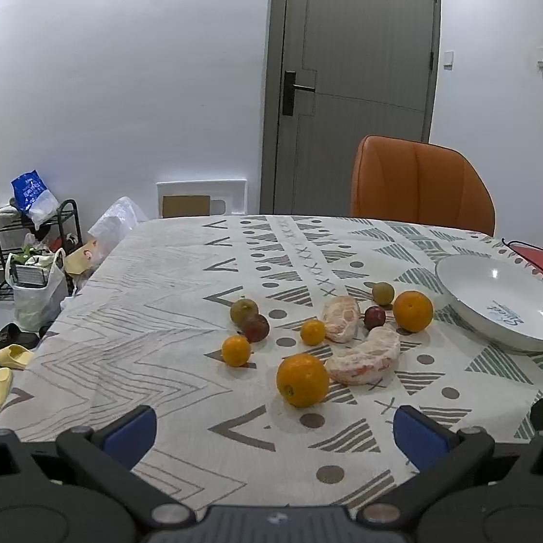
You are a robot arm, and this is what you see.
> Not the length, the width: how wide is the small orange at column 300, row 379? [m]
0.037 m
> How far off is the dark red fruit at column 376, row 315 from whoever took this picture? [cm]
34.9 cm
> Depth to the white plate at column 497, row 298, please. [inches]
16.8 in
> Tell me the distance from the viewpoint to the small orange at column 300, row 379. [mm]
252 mm
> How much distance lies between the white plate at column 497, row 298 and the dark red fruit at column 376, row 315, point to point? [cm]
21.8 cm
